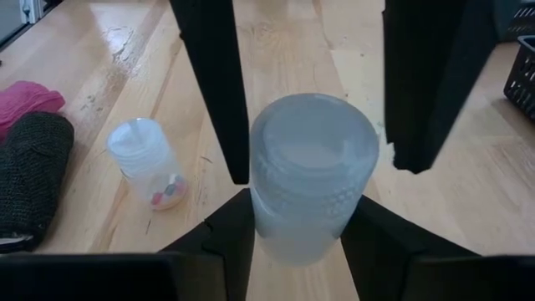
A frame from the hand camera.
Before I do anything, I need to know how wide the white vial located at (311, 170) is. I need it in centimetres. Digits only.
3.2

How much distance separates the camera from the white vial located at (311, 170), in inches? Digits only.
2.5

